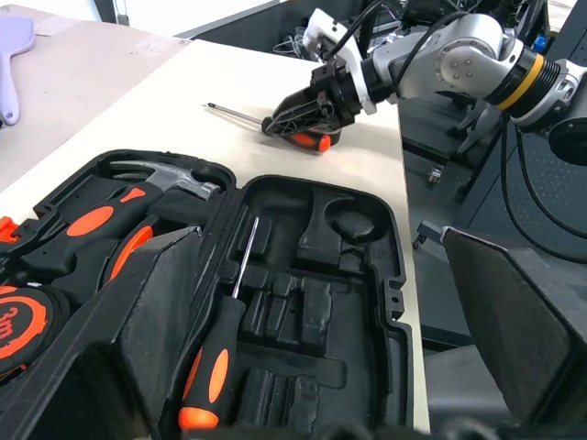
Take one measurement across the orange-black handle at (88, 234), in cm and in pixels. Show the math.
Actual span ~ 11.5 cm
Edge pixels: (33, 271), (159, 188)
Apparent span = sqrt((159 - 33)**2 + (271 - 188)**2) = 151 px
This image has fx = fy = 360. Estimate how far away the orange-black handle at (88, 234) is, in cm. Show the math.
Depth = focal length * actual span / apparent span = 360 * 11.5 / 151 = 27.4 cm
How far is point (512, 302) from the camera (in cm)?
7.2
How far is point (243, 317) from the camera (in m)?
0.247
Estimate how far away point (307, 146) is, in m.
0.436
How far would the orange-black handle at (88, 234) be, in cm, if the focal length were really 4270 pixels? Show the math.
Depth = focal length * actual span / apparent span = 4270 * 11.5 / 151 = 325.2 cm
